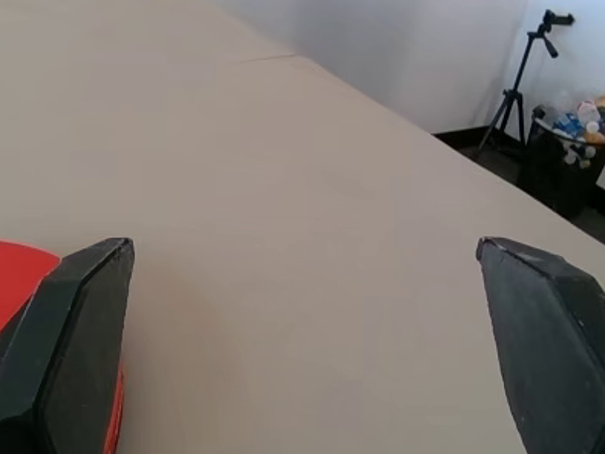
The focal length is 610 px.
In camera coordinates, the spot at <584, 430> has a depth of 0.085m.
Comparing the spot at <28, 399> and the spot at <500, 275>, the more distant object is the spot at <500, 275>.
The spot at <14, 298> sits 0.220m from the camera.
